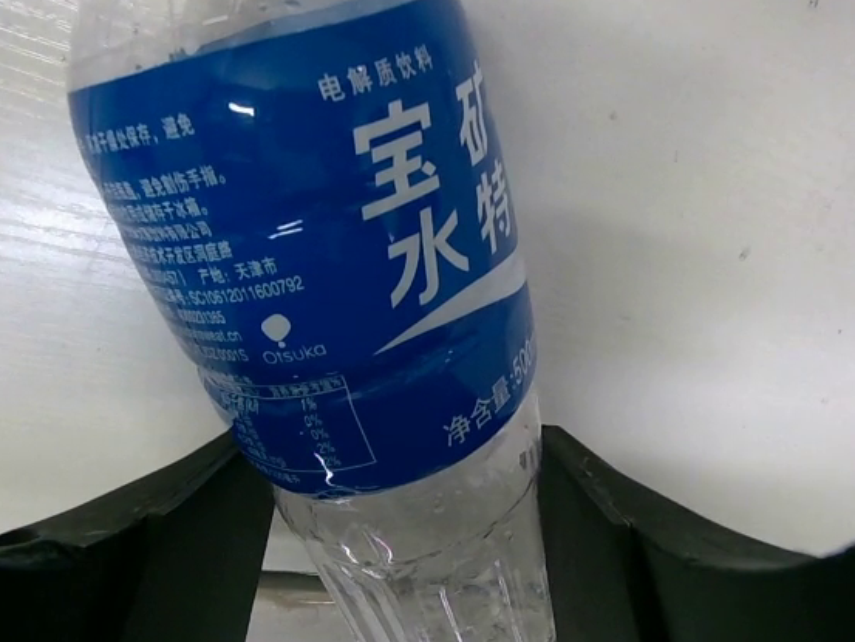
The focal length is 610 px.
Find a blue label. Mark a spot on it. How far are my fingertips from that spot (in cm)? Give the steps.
Where the fingertips would meet: pixel (405, 434), depth ≈ 14.9 cm
Blue label: pixel (303, 186), depth ≈ 7.5 cm
Ahead = object depth - fingertip depth = 7.5 - 14.9 = -7.4 cm
Right of the fingertips ≈ -0.9 cm
Down from the fingertips ≈ -3.9 cm
Distance = √(ahead² + right² + down²) = √((-7.4)² + (-0.9)² + (-3.9)²) = 8.4 cm
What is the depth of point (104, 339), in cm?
14.3
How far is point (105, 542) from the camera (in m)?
0.072
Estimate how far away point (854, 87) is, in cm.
15.4
